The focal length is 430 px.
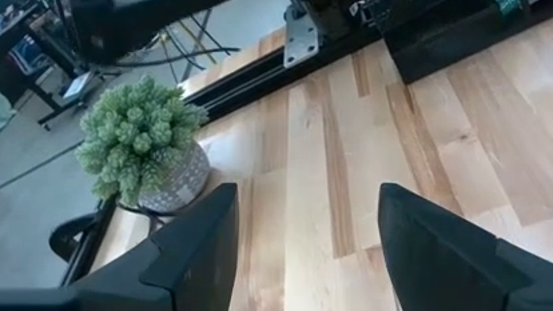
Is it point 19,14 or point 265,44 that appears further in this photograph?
point 19,14

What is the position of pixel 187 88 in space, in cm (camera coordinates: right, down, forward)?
(-15.2, -11.4, 73.0)

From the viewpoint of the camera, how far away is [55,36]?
3592 mm

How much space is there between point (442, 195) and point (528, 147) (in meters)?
0.068

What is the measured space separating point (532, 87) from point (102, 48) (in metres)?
0.395

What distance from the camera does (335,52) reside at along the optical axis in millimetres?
528

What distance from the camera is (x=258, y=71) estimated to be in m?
0.605

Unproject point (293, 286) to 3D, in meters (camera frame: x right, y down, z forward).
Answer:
(0.013, 0.101, 0.342)

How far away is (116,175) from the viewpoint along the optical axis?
0.436 meters

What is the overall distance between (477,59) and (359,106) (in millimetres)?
119

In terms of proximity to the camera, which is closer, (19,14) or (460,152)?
(460,152)

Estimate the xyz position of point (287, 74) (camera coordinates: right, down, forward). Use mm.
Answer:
(14, -105, 551)

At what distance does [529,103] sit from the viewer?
334mm

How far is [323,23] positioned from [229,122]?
18.0 centimetres

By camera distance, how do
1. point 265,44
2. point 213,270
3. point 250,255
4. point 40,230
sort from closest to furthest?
point 213,270, point 250,255, point 265,44, point 40,230

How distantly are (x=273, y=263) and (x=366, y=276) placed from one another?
0.087 metres

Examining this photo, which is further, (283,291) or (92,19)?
(92,19)

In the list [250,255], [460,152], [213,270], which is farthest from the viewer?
[250,255]

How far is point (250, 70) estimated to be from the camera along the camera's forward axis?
60.8 centimetres

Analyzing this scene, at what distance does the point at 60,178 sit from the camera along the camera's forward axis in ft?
9.770

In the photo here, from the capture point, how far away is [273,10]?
2962mm

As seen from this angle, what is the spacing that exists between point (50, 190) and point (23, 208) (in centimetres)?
23.7

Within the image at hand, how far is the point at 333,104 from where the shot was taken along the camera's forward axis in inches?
18.76
